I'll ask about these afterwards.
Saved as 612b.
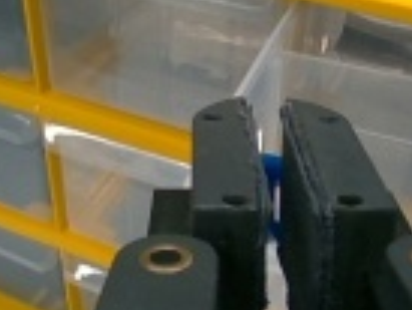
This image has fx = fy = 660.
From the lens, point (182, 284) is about 6.8 cm away.
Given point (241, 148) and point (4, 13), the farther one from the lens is point (4, 13).
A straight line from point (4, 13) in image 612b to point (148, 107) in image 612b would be 8.1 cm long.
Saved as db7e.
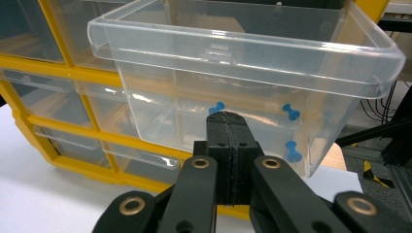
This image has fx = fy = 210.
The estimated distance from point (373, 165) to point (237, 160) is 140.0 cm.
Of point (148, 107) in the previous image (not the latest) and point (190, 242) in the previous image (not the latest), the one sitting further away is point (148, 107) in the previous image (not the latest).
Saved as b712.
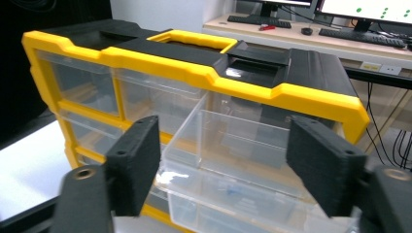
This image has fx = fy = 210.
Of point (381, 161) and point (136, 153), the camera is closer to point (136, 153).
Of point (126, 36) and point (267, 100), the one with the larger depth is point (126, 36).
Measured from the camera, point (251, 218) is 11.4 cm away.
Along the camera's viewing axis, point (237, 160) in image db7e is 8.3 cm out.
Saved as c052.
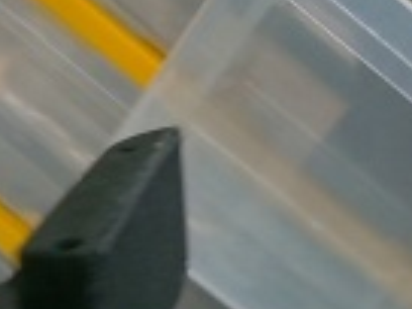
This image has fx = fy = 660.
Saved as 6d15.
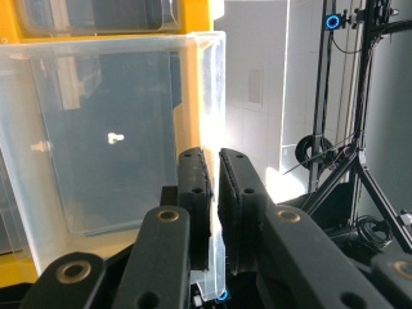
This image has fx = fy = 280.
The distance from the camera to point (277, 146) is 219.3 cm.
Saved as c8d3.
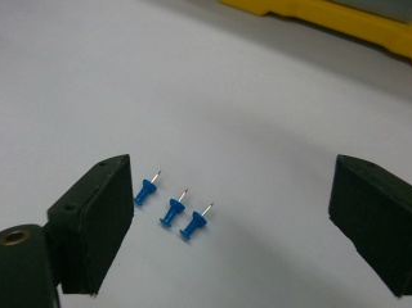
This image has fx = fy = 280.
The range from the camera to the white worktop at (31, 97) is 20.1 cm.
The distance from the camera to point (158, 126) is 18.4 cm.
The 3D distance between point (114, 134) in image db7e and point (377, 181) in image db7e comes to 129.5 cm.
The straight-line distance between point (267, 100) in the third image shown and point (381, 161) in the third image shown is 174.9 cm.
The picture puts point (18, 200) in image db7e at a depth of 33.5 cm.
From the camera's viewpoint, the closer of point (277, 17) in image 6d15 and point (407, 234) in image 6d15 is point (407, 234) in image 6d15.
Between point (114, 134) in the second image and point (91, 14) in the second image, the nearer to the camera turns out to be point (91, 14) in the second image.
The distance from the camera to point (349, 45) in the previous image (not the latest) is 145.0 cm.
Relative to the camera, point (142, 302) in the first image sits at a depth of 6.5 cm.
